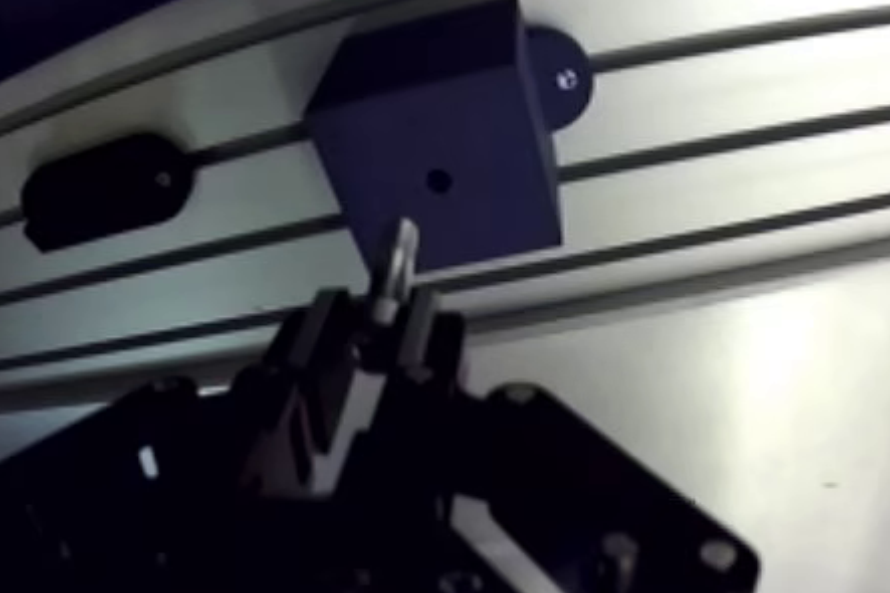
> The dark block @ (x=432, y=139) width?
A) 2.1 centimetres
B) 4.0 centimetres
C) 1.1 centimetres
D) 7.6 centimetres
D) 7.6 centimetres
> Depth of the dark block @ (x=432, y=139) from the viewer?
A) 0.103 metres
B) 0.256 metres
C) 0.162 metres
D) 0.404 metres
B) 0.256 metres
